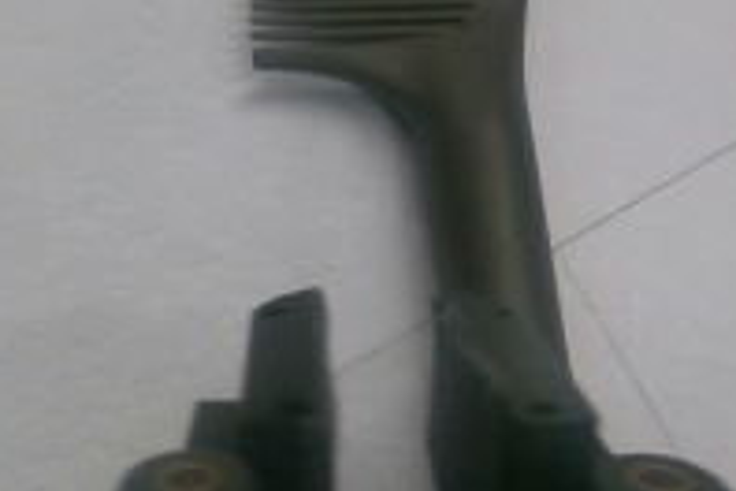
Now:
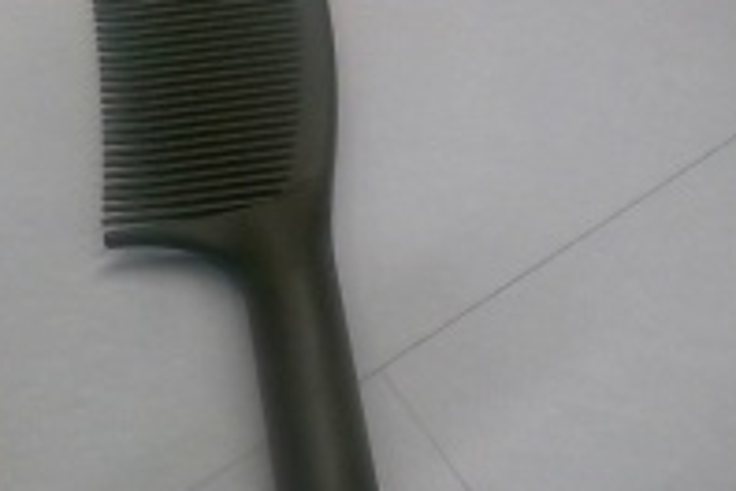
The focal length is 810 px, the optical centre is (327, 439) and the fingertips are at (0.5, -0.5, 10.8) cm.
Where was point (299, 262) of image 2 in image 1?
[490, 108]
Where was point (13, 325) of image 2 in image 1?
[135, 154]
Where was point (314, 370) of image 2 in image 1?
[505, 239]
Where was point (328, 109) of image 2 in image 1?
out of view
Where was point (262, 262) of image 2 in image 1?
[444, 104]
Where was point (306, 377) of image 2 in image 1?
[497, 247]
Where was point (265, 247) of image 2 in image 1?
[448, 87]
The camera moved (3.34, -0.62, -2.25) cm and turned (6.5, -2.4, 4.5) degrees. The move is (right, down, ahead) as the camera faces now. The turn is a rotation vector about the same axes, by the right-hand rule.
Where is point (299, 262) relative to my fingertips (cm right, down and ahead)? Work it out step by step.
In image 1: (490, 108)
Lens distortion: small
With the camera's turn undone = (490, 108) rotated by (-6.5, 2.4, -4.5) degrees = (496, 196)
Disparity in x = 496 - 299 = 197 px
Pixels from centre = 496 - 327 = 169 px
Depth = (focal length × move right - pixels from centre × move ahead) / disparity = (810 × 3.34 - 169 × (-2.25)) / 197 = (2705.4 - (-380.25)) / 197 = 3085.65 / 197 = 15.7 cm
Right of the camera = (x - centre x) × depth / focal length = (299 - 327) × 15.7 / 810 = -0.5 cm
Down from the camera = (y - centre y) × depth / focal length = (262 - 439) × 15.7 / 810 = -3.4 cm
Offset = (right, down, depth) - fingertips = (-0.5, -3.4, 15.7) - (0.5, -0.5, 10.8) = (-1.0, -2.9, 4.9) cm
Between the fingers? no
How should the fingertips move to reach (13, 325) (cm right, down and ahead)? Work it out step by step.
In image 1: (135, 154)
Lens distortion: small
With the camera's turn undone = (135, 154) rotated by (-6.5, 2.4, -4.5) degrees = (159, 270)
Disparity in x = 159 - 13 = 146 px
Pixels from centre = 159 - 327 = -168 px
Depth = (focal length × move right - pixels from centre × move ahead) / disparity = (810 × 3.34 - (-168) × (-2.25)) / 146 = (2705.4 - 378) / 146 = 2327.4 / 146 = 15.9 cm
Right of the camera = (x - centre x) × depth / focal length = (13 - 327) × 15.9 / 810 = -6.2 cm
Down from the camera = (y - centre y) × depth / focal length = (325 - 439) × 15.9 / 810 = -2.2 cm
Offset = (right, down, depth) - fingertips = (-6.2, -2.2, 15.9) - (0.5, -0.5, 10.8) = (-6.7, -1.7, 5.1) cm
Between the fingers? no
